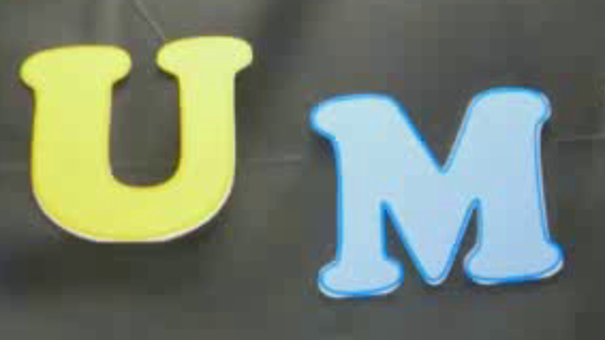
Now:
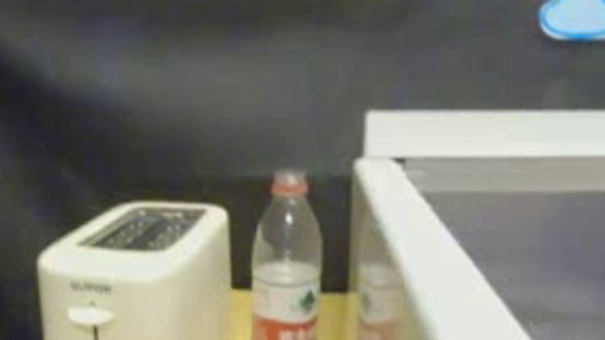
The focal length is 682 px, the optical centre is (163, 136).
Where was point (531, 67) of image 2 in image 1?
[308, 324]
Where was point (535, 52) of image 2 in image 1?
[314, 310]
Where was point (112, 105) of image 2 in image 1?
out of view
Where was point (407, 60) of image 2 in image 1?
[189, 320]
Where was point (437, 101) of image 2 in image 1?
out of view
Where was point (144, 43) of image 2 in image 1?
out of view
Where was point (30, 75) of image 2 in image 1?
out of view
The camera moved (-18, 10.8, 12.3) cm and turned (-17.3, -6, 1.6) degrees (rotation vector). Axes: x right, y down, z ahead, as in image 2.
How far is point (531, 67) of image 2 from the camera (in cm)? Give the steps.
Match in image 1: (308, 324)
Lens distortion: too large to triangulate
Depth by eye ≈ 79.2 cm
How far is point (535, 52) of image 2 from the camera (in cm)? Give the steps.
Match in image 1: (314, 310)
Lens distortion: too large to triangulate
Depth by eye ≈ 78.9 cm
